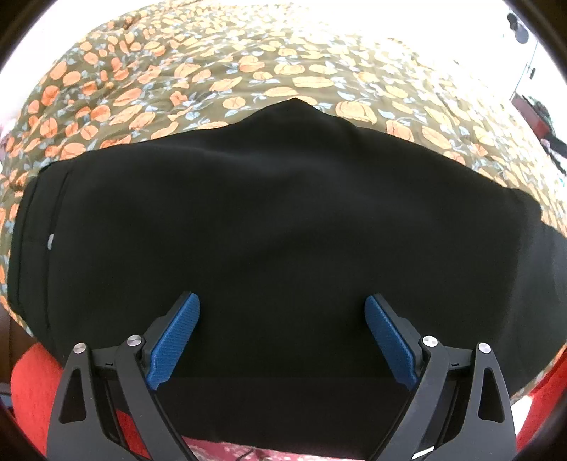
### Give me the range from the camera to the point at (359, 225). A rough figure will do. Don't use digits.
one hundred twenty millimetres

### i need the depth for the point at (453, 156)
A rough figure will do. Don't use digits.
one hundred seventy-five millimetres

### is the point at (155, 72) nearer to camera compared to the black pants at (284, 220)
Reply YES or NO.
NO

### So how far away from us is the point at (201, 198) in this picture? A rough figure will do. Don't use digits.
one hundred twenty-eight millimetres

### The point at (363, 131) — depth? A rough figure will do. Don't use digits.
one hundred sixty millimetres

